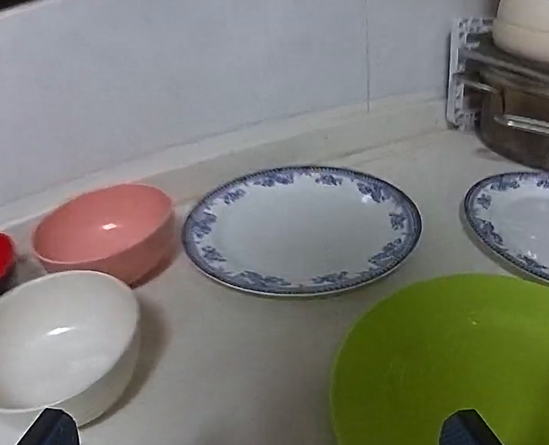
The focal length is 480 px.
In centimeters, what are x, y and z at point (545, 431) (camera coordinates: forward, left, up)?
(22.6, -16.3, -11.8)

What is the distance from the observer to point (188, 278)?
1.265 ft

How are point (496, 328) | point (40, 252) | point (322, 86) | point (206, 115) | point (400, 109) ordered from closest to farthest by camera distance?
point (496, 328) < point (40, 252) < point (206, 115) < point (322, 86) < point (400, 109)

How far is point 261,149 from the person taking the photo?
0.520 meters

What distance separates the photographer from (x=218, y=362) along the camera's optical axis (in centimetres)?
30.3

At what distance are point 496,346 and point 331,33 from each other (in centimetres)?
38.4

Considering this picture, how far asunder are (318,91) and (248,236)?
21.2cm

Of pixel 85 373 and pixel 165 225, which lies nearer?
pixel 85 373

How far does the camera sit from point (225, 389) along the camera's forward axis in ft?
0.927

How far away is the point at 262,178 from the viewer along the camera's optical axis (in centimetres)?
50.9

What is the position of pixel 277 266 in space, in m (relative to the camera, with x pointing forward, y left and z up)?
(0.388, -0.002, -0.036)

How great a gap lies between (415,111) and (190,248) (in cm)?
37.3

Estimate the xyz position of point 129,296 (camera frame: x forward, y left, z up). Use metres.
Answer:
(0.288, 0.093, -0.046)

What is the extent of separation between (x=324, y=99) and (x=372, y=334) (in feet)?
1.100

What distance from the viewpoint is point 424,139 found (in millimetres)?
612

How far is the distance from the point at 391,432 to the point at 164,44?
15.36 inches

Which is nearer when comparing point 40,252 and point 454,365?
point 454,365

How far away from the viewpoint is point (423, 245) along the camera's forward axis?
403mm

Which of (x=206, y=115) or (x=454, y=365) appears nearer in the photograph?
(x=454, y=365)

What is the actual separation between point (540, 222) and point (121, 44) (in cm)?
44.3

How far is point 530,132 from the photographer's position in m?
0.506

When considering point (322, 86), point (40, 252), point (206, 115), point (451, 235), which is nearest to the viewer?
point (40, 252)

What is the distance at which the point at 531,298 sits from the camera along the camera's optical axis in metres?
0.308
